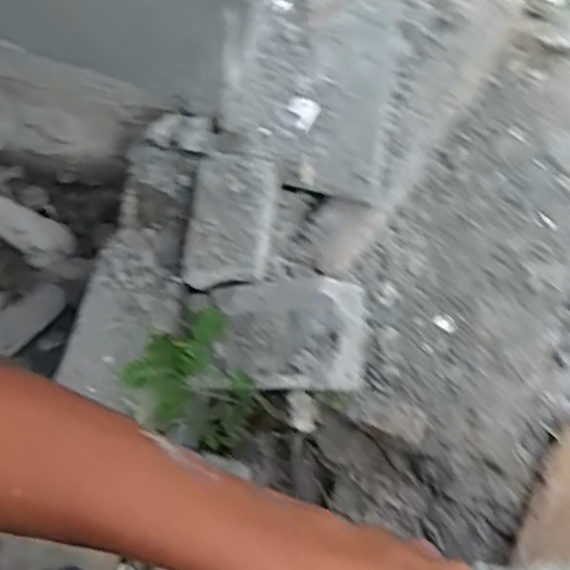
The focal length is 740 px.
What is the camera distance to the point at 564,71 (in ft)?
2.441

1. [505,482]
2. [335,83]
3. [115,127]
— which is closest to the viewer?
[505,482]

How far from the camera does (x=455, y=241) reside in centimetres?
73.1

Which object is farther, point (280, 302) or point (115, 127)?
point (115, 127)

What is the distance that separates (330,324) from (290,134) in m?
0.204

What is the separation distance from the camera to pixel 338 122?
74.0cm

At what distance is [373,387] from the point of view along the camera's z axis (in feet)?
2.324

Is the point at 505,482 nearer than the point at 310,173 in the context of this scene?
Yes

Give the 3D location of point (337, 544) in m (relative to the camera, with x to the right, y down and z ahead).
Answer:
(0.023, 0.115, 0.345)

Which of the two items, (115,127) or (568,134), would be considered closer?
(568,134)

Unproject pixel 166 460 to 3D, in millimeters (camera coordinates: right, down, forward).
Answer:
(-53, 77, 332)

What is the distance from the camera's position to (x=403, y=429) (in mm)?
685

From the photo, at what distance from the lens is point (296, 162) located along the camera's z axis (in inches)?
29.48

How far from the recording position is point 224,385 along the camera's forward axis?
73.5 centimetres

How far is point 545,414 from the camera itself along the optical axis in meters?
0.689

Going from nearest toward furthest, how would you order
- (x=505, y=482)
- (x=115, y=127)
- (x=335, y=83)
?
1. (x=505, y=482)
2. (x=335, y=83)
3. (x=115, y=127)

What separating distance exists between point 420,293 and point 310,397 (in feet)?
0.485

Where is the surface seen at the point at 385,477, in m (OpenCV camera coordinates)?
(0.092, 0.177, 0.716)

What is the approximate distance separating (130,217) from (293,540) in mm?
494

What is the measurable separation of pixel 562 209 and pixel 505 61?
0.553 feet

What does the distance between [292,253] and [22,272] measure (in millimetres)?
360

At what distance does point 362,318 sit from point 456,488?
167 mm

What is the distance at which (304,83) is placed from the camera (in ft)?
2.453
